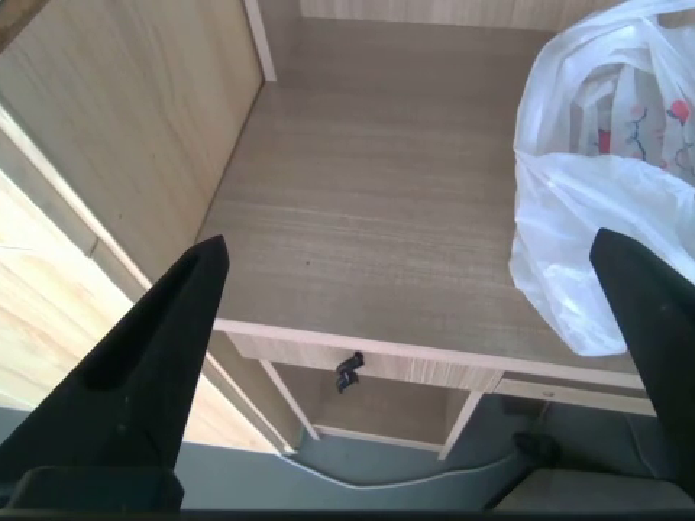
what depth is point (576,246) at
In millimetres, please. 367
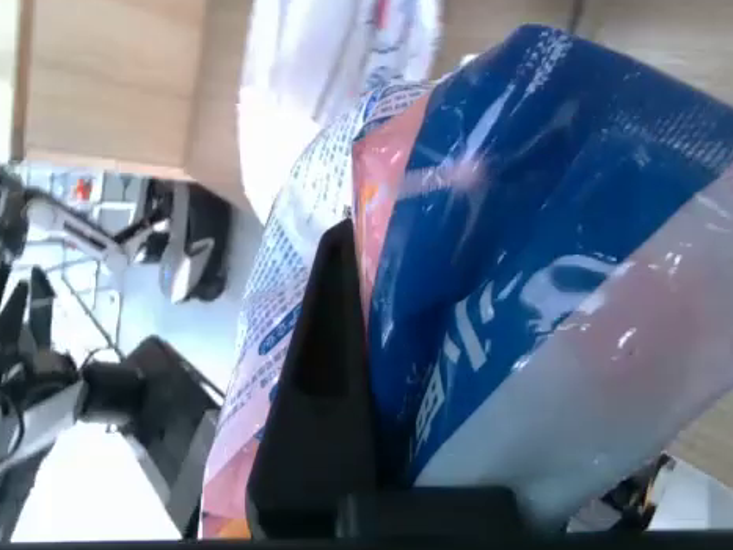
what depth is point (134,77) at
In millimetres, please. 756
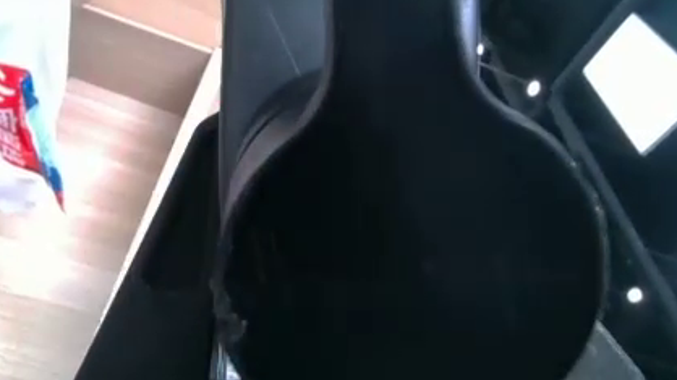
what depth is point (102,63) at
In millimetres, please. 860
